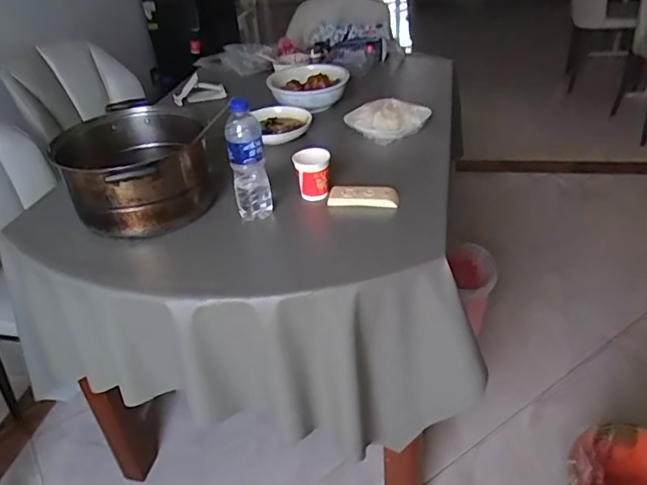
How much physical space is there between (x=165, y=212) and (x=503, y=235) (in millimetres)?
1521

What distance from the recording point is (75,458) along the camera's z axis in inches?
58.80

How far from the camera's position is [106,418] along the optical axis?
1372mm

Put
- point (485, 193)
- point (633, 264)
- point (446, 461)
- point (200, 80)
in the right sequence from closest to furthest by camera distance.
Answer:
point (446, 461) < point (200, 80) < point (633, 264) < point (485, 193)

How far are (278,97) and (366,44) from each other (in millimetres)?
430

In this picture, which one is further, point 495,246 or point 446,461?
point 495,246

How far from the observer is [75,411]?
63.17 inches

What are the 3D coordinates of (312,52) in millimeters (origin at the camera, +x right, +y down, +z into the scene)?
(-33, -575, 1636)

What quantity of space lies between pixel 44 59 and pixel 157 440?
1.283 m

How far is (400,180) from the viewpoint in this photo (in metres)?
1.180

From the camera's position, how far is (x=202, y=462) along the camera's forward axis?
4.731 feet

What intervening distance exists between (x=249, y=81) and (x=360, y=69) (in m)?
0.348

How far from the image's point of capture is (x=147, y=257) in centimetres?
97.5

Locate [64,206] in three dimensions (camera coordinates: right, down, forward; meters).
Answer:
(-0.544, -0.075, 1.138)

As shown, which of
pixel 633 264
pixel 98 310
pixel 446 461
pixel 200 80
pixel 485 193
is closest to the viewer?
pixel 98 310

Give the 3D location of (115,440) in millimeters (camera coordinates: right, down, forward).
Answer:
(-535, 510, 1391)

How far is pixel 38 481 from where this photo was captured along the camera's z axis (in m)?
1.427

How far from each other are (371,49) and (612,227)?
1179 millimetres

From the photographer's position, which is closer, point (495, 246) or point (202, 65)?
point (202, 65)

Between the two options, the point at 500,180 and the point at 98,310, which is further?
the point at 500,180

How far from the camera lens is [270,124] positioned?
1.337 metres

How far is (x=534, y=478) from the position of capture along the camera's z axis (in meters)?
1.361

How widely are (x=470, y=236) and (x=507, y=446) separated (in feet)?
2.918
